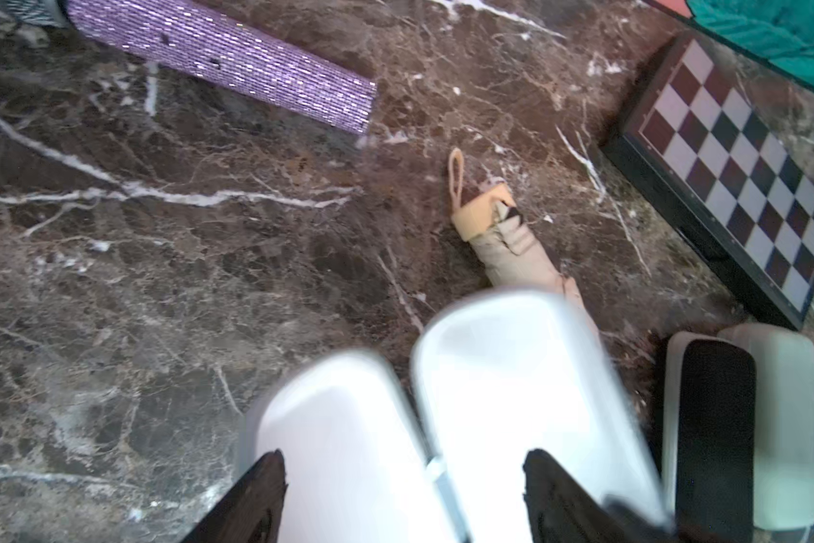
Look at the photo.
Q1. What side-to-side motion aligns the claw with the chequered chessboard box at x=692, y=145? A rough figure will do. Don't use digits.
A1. Right: two hundred eighty-six millimetres

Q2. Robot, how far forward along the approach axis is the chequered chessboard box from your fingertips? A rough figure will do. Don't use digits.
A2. Two hundred seventy-five millimetres

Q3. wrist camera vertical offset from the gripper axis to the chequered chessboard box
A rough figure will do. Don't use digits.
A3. Up: fifty-six millimetres

